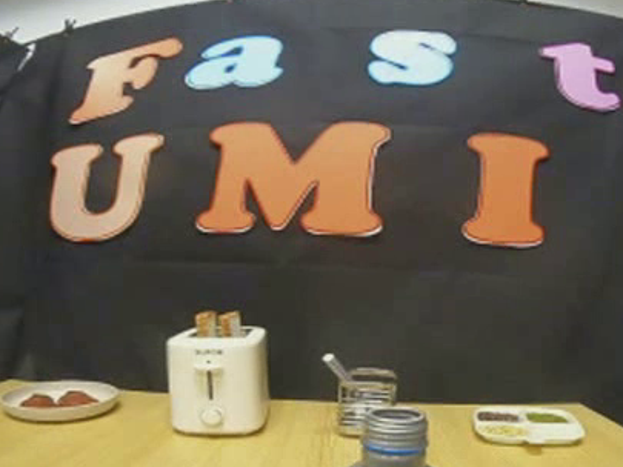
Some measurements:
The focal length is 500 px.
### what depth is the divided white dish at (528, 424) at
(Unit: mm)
~582 mm

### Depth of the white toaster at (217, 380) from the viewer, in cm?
~60.7 cm

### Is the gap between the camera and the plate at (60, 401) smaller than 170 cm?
yep

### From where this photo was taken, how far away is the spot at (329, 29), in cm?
~100.3 cm

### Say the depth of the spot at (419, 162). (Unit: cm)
~92.0 cm

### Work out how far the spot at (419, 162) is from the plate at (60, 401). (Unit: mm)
~802 mm

